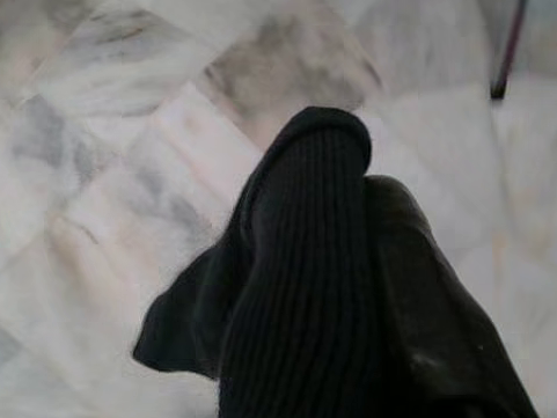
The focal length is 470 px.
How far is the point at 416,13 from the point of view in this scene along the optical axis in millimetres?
1018

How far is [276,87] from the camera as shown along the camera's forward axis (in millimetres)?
945

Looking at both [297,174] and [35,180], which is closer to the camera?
[297,174]

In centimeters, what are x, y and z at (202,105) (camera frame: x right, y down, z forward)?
(-15.1, -20.3, 93.3)

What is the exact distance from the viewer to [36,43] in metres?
1.035

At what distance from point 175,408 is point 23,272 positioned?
13.91 inches

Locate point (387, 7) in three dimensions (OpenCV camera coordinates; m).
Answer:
(0.235, -0.435, 1.031)

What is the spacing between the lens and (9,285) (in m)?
0.784

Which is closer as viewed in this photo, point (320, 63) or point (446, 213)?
point (446, 213)

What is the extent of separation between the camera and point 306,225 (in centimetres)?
6.5

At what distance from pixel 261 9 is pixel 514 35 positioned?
0.516 metres

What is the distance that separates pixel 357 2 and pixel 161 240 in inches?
26.38

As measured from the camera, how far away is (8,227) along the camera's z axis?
833 millimetres

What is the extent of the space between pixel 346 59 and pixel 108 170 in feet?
1.709

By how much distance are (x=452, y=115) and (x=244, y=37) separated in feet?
1.493

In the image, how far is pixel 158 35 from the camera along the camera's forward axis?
1.027 meters

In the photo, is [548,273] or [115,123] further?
[115,123]

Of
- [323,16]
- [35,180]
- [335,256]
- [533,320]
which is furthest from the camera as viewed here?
[323,16]

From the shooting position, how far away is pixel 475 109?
0.902 metres

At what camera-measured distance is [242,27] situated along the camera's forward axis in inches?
40.36

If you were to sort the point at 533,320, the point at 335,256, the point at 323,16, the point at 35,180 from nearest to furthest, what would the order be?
the point at 335,256
the point at 533,320
the point at 35,180
the point at 323,16

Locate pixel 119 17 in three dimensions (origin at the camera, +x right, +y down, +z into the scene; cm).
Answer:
(-35.6, -42.8, 105.8)

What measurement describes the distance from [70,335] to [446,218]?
0.654m
